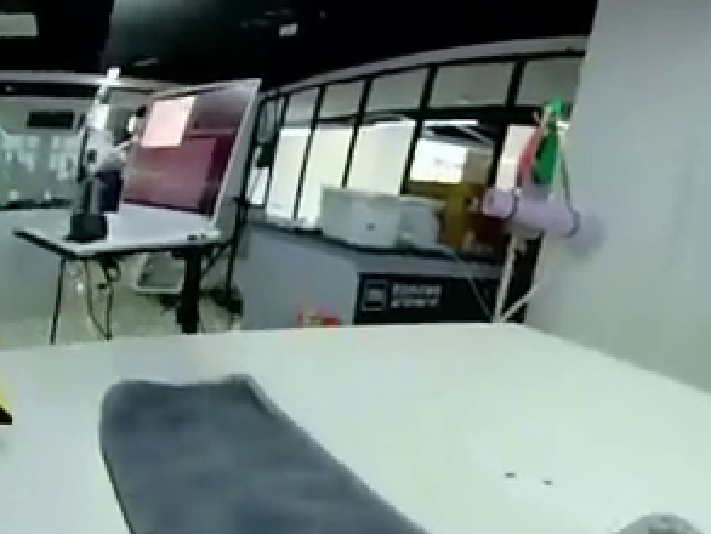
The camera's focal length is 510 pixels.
Seen from the camera, pixel [537, 166] lies at a depth of 239 cm.
The camera is separated from pixel [695, 54] by 216 cm.
Along the optical axis, pixel [620, 270] is offset behind pixel [590, 413] by 183 cm.
The distance of pixel [537, 166] from pixel [311, 290] is about 127 cm.
